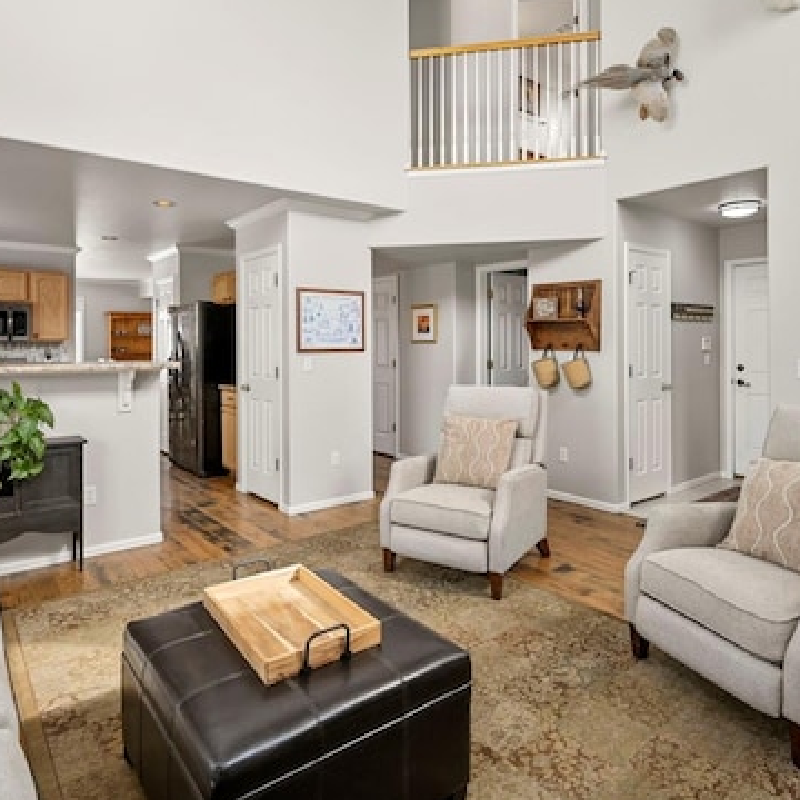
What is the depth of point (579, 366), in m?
4.547
